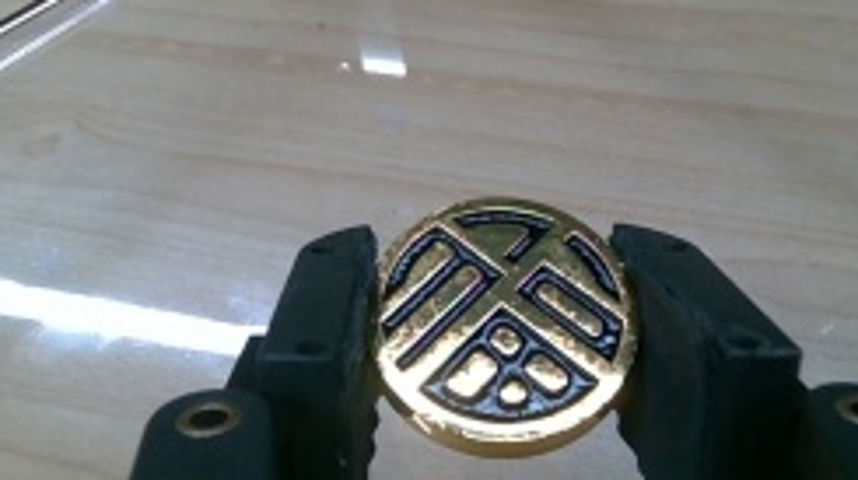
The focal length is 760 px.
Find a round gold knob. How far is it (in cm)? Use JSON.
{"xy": [506, 327], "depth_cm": 8.9}
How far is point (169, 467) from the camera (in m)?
0.062
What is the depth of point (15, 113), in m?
0.196
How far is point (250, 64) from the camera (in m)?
0.203
